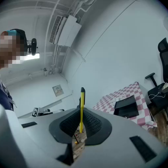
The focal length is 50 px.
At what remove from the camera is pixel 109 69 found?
44.95 inches

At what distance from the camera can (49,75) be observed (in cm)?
241.9

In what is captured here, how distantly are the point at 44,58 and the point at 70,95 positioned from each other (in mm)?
2217

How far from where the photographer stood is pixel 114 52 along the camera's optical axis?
36.67 inches

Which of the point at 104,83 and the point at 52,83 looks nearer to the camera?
the point at 104,83

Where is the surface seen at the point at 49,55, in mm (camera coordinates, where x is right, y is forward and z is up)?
(-1483, 1661, 1216)

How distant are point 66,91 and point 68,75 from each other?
840mm

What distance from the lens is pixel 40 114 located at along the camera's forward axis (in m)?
0.171

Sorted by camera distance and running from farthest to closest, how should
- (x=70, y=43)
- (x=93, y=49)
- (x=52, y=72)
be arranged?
(x=52, y=72) > (x=70, y=43) > (x=93, y=49)

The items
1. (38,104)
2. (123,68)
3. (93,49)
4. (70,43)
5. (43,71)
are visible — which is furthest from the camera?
(43,71)

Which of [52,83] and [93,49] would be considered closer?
[93,49]

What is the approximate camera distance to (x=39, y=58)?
145.2 centimetres

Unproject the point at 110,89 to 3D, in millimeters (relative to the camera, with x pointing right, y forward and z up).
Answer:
(721, 1265, -139)

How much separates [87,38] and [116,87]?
1685 mm

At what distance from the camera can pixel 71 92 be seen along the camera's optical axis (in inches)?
107.72

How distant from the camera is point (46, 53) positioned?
1.501 metres

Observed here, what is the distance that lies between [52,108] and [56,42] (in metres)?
2.674

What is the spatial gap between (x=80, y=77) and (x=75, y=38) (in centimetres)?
158.4

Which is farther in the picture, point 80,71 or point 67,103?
point 67,103

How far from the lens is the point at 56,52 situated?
164.6cm

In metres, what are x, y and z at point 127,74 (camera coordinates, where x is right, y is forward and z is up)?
(0.950, 0.887, 0.209)

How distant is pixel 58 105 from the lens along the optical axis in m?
2.184

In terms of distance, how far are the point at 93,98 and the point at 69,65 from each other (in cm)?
181.9
